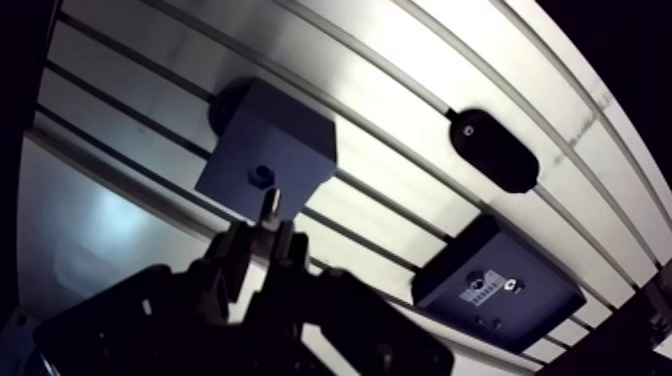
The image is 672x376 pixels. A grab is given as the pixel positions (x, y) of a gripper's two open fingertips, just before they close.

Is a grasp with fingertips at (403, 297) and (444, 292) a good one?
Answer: Yes

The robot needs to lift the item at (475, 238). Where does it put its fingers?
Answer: [[518, 262], [545, 236]]

